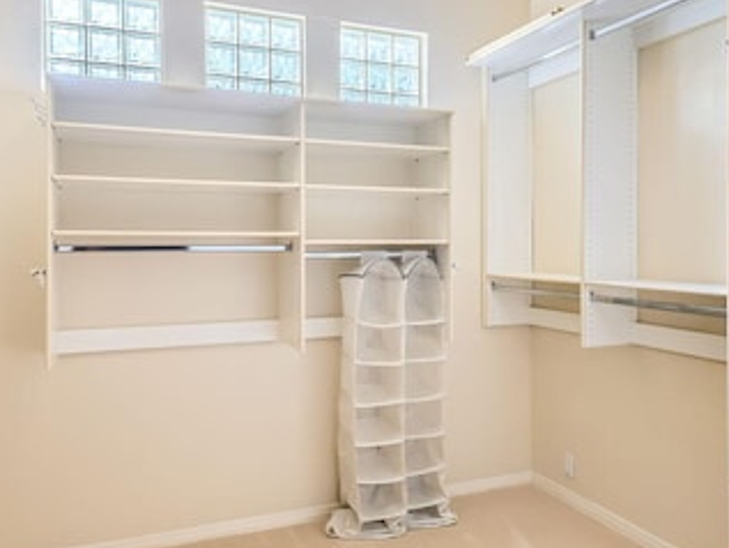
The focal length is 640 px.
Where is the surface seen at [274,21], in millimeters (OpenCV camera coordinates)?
(-457, -1300, 3241)

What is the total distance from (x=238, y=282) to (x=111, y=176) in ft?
2.50

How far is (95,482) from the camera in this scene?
117 inches

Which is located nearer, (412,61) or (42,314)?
(42,314)

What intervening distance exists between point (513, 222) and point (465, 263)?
38cm

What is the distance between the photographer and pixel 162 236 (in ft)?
9.85

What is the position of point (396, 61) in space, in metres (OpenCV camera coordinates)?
(0.18, -1.19, 3.51)

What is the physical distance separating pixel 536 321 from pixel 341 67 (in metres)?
1.79

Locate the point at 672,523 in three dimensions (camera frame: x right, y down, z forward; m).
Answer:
(1.37, 1.10, 2.84)

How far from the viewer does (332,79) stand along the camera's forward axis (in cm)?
332

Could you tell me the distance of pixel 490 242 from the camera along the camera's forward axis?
11.8ft

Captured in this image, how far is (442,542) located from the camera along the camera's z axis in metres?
3.06

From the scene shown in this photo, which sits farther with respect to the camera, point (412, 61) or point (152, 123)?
point (412, 61)

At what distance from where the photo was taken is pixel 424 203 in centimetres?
343

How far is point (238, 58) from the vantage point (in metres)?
3.19

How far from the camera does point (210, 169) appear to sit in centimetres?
308

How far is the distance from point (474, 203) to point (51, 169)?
215 centimetres

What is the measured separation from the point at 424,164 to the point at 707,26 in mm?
1457

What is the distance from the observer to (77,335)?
2.90 m

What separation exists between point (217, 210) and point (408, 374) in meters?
1.25
